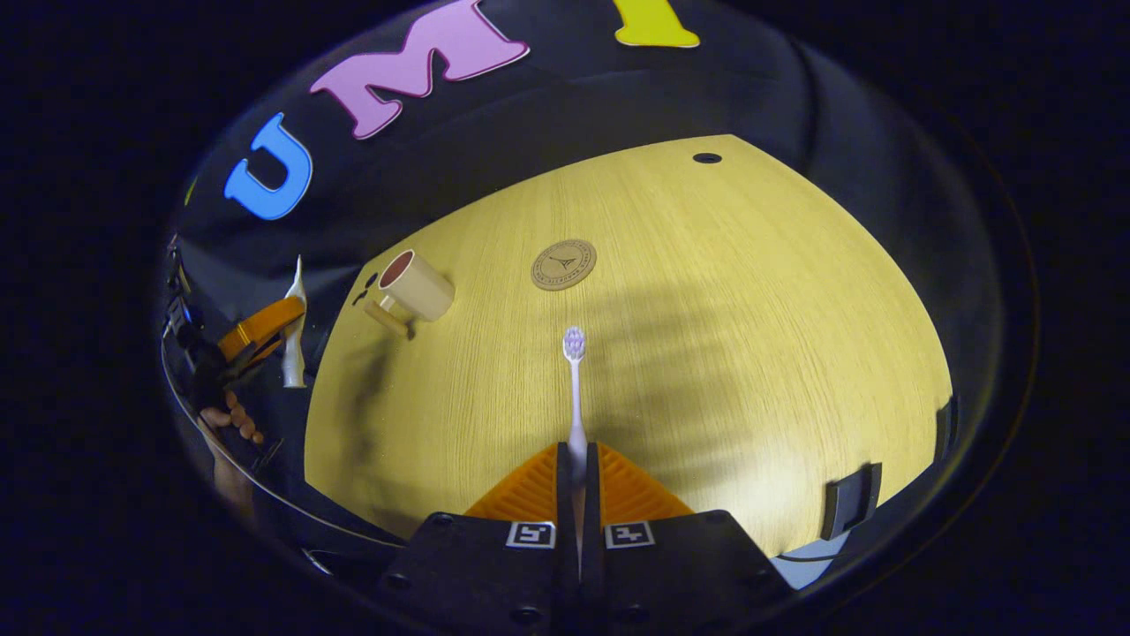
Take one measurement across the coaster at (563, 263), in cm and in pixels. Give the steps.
True span: about 9.8 cm
Edges: (532, 280), (594, 249)
Span in the image = sqrt((594 - 532)^2 + (280 - 249)^2) = 69 px
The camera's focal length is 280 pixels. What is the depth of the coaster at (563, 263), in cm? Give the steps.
Distance = focal length * true span / span in the image = 280 * 9.8 / 69 = 39.8 cm
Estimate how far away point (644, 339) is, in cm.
27.6
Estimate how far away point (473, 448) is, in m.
0.279
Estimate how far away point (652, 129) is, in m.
0.440
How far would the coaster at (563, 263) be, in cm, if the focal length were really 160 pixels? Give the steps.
Distance = focal length * true span / span in the image = 160 * 9.8 / 69 = 22.7 cm
